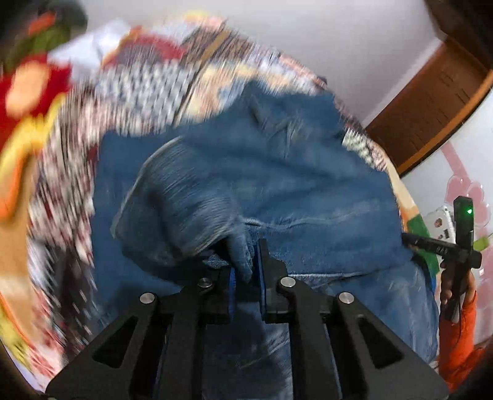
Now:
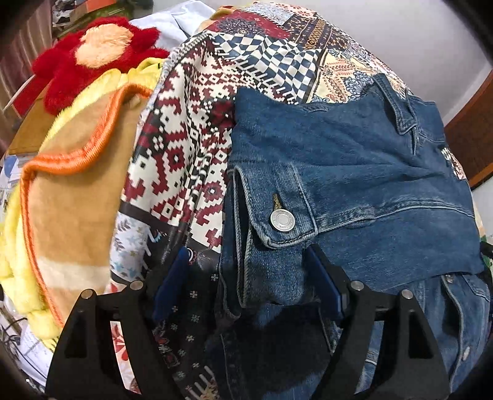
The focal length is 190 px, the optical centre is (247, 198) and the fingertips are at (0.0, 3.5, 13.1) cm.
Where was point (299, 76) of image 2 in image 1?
[170, 99]
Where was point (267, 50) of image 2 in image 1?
[143, 80]
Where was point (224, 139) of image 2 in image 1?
[93, 172]
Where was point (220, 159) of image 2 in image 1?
[90, 188]
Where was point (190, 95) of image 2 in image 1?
[70, 140]
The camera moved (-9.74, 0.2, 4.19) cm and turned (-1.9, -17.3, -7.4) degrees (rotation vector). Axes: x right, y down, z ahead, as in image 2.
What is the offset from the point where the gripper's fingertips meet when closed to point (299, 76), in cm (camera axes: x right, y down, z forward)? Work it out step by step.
Same point in image 1: (170, 99)
Lens distortion: too large to triangulate
Estimated depth ≈ 23.1 cm
Right of the camera ≈ 7.7 cm
Down from the camera ≈ -17.9 cm
Offset = (right, down, depth) - fingertips = (7.7, -17.9, 23.1) - (0.0, 3.5, 13.1) = (7.7, -21.4, 10.0) cm
If I closed now, would that point be between the fingertips? no
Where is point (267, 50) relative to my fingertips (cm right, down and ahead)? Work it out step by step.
Same point in image 1: (143, 80)
Lens distortion: too large to triangulate
Estimated depth ≈ 21.6 cm
Right of the camera ≈ 2.9 cm
Down from the camera ≈ -21.6 cm
Offset = (right, down, depth) - fingertips = (2.9, -21.6, 21.6) - (0.0, 3.5, 13.1) = (2.9, -25.1, 8.5) cm
If I closed now, would that point be between the fingertips? no
